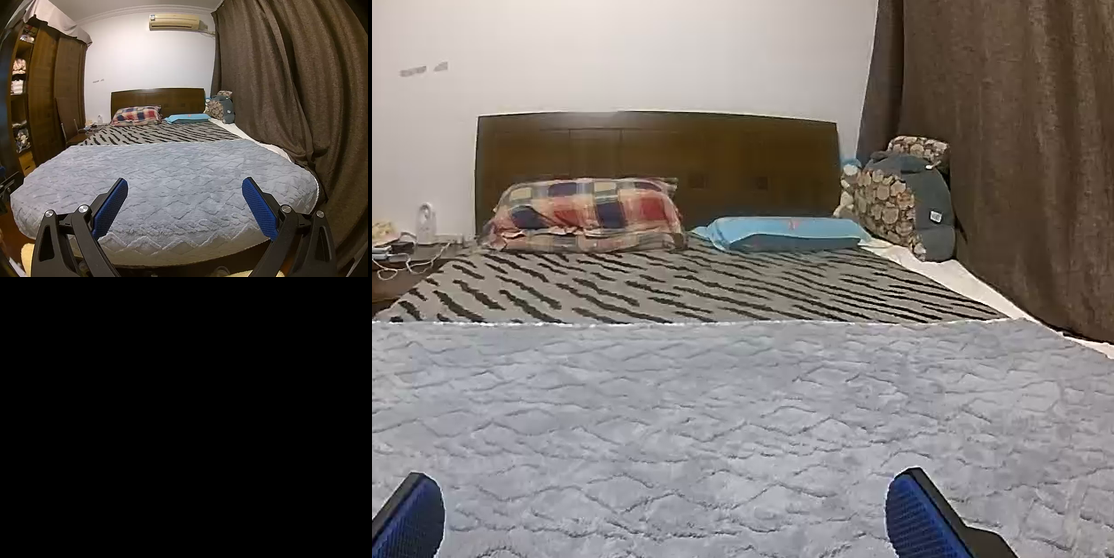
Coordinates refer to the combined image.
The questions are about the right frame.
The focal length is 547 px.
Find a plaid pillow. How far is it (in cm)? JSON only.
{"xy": [584, 209], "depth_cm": 176.9}
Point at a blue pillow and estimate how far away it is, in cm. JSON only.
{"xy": [783, 235], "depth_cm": 180.3}
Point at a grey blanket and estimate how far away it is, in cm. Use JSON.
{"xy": [668, 462], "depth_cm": 54.9}
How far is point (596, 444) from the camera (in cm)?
58.0
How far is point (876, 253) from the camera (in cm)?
190.3
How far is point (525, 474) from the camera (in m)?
0.51
